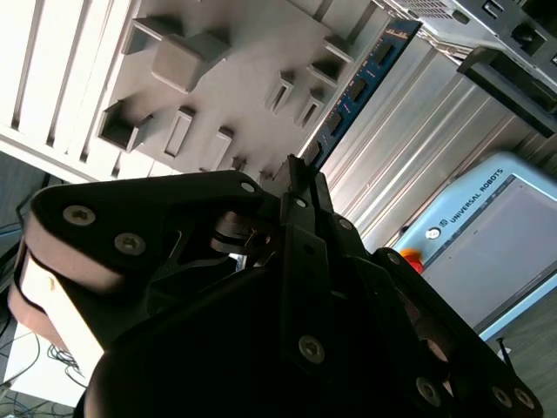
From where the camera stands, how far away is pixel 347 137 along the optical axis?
1.298ft

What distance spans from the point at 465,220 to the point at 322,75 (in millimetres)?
250

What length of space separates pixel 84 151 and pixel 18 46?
0.122m

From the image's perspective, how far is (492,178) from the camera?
383 millimetres

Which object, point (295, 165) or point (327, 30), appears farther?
point (327, 30)

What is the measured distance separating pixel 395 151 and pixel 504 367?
1.108ft

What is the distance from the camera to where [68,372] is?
5.679ft

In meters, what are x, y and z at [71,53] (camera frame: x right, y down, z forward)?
(-0.213, -0.158, 0.354)

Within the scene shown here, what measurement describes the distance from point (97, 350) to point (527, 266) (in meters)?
0.552

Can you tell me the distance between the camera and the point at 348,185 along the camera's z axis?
1.403 ft

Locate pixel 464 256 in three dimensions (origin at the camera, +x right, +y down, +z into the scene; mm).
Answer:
(243, 65, 446)

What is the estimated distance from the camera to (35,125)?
0.395 m

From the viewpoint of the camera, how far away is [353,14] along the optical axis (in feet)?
1.086

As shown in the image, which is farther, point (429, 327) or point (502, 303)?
point (502, 303)

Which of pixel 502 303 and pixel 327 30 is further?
pixel 502 303

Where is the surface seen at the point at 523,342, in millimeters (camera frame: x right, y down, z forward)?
(1354, 750, 1875)

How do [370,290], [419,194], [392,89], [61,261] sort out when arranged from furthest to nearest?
[419,194] → [392,89] → [370,290] → [61,261]

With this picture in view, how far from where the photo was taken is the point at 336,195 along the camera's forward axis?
435 millimetres

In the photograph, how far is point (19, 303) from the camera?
3.46 inches

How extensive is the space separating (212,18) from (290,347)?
0.343 meters

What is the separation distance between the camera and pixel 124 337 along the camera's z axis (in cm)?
6.1

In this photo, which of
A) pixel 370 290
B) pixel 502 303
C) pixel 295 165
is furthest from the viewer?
pixel 502 303

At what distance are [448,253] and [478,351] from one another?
384 mm
